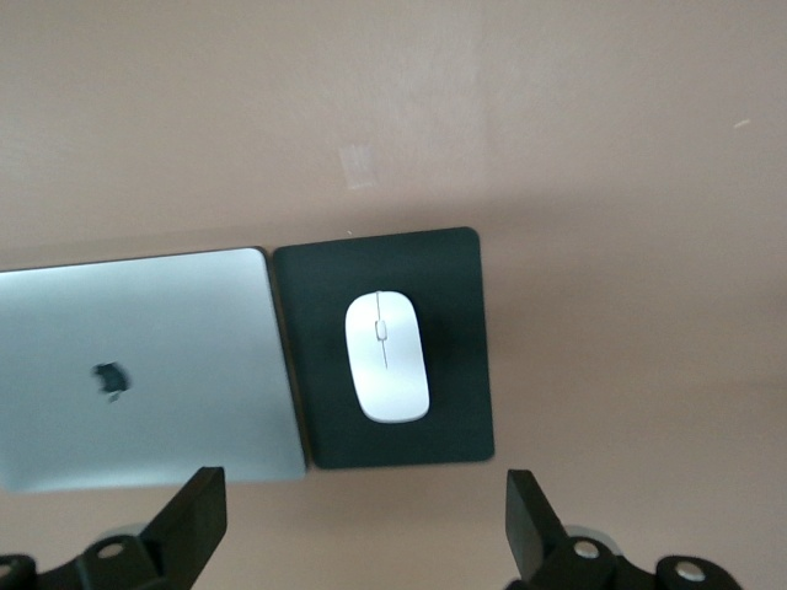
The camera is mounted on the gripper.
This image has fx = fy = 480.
Determine the axial distance between the fingertips and the white mouse. Roughly is fine. Tell me briefly.
Looks like 21 cm.

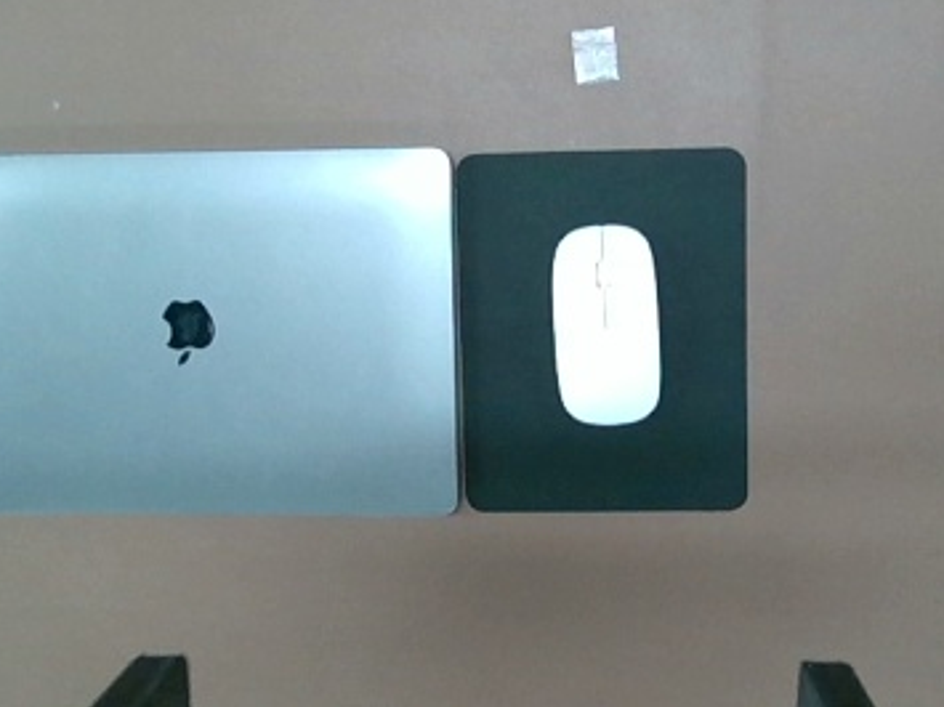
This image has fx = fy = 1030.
Determine the axial distance between the fingertips and the white mouse. Roughly is fine. Tell me briefly.
Looks like 42 cm.

